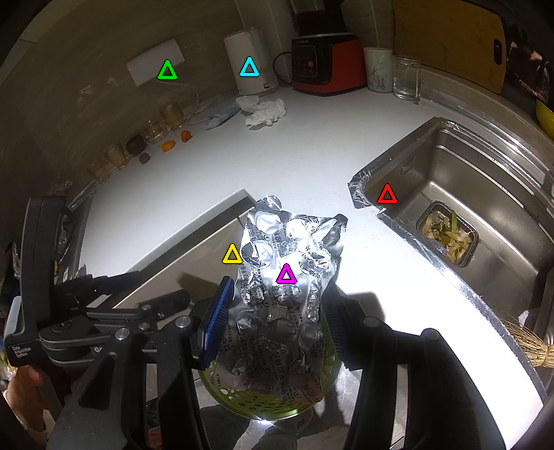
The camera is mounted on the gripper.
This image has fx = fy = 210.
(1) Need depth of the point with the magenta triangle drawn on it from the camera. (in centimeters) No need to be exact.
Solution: 12 centimeters.
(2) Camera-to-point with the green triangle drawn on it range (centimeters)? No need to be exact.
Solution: It's 50 centimeters away.
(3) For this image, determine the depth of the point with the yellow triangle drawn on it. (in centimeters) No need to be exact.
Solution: Depth: 42 centimeters.
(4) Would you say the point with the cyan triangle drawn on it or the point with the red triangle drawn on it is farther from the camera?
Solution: The point with the cyan triangle drawn on it is the more distant one.
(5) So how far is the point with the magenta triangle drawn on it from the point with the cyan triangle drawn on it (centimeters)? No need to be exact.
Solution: Roughly 70 centimeters.
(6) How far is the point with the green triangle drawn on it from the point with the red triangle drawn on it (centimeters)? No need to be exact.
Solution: About 76 centimeters.
